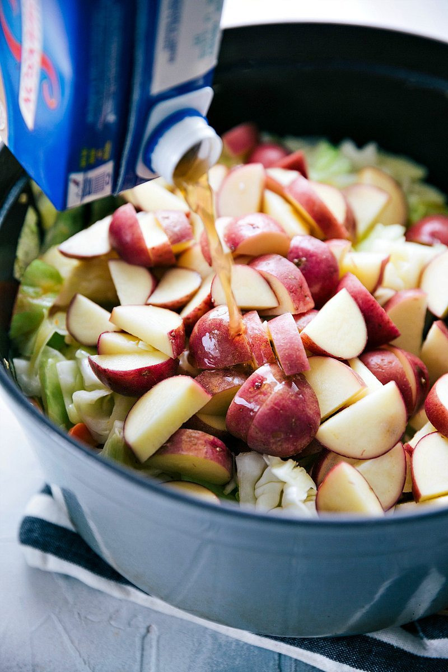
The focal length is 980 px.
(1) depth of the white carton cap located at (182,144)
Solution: about 439 millimeters
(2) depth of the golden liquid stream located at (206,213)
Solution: about 497 millimeters
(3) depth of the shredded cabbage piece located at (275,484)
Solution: about 498 millimeters
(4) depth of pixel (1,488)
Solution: about 583 millimeters
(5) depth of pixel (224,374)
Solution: about 514 millimeters
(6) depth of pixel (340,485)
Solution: about 476 millimeters
